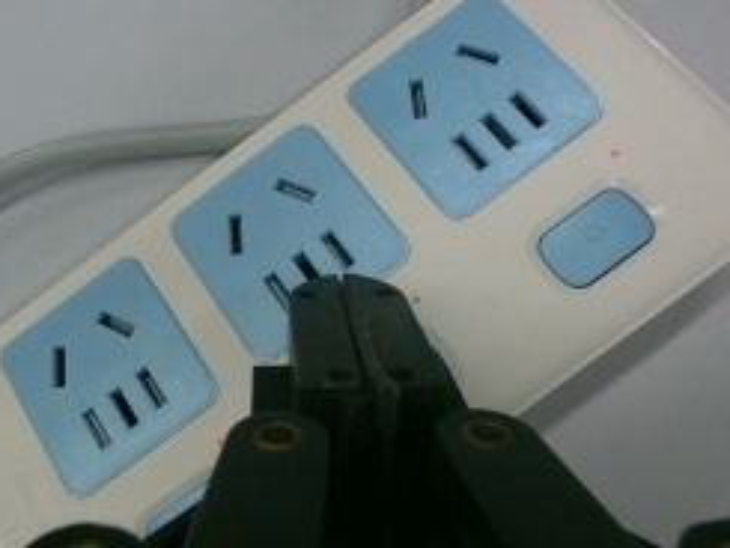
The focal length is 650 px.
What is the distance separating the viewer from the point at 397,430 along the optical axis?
0.074 metres

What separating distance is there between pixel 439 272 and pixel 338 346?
0.038 metres

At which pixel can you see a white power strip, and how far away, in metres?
[359, 242], 0.117 metres

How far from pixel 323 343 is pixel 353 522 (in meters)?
0.022

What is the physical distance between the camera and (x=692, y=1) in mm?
156

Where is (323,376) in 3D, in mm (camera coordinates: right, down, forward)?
(-5, 12, 76)

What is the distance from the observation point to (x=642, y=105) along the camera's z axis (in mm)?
118

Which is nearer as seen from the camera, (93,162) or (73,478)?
(73,478)

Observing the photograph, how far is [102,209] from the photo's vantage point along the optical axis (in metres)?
0.157

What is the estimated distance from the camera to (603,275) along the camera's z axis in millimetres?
112

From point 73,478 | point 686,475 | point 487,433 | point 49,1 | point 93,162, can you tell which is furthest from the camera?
point 49,1

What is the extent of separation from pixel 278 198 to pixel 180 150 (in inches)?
1.86

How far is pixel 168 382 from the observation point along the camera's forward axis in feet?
0.373

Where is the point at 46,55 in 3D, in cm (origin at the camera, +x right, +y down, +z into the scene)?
(-8.9, -6.1, 17.2)

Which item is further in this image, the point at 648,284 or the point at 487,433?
the point at 648,284

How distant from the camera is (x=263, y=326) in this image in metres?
0.115

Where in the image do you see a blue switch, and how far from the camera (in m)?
(594, 236), 0.114 m

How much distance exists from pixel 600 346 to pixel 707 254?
2.3cm

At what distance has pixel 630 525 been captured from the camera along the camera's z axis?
13.0 cm
